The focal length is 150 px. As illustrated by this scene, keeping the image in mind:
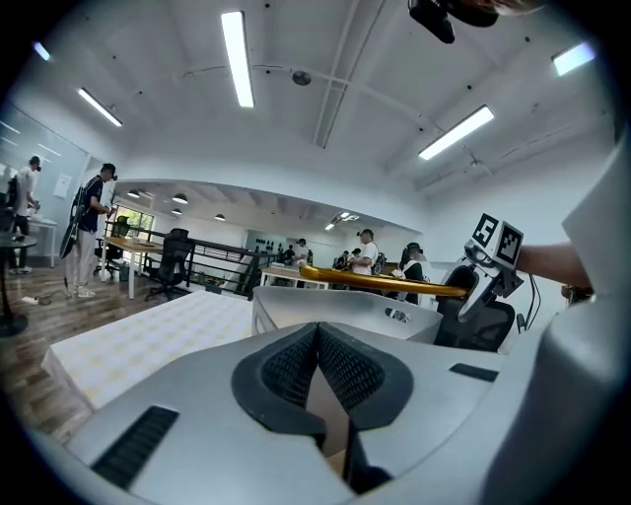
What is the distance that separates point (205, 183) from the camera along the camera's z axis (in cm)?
303.7

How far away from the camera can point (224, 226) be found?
5.251 m

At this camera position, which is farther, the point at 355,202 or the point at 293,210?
the point at 293,210

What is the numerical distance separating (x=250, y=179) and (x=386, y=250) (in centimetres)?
501.8

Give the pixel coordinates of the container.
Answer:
(326, 307)

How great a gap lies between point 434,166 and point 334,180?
253.3cm

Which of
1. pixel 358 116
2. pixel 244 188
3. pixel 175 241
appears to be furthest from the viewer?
pixel 244 188

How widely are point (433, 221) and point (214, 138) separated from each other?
20.642 ft

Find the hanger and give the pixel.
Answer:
(380,284)

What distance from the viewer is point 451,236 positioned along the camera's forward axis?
302.1 centimetres

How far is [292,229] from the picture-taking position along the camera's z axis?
5743 millimetres

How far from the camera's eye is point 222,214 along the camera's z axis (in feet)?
17.081

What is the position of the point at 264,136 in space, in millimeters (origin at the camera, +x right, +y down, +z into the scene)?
(-1239, -2800, 3054)

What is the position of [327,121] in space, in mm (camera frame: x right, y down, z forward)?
(256, -2638, 2504)

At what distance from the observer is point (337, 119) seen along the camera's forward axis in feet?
8.106

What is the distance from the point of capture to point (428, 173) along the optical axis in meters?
3.121

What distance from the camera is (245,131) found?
294.7 centimetres

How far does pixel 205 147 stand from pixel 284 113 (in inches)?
84.57
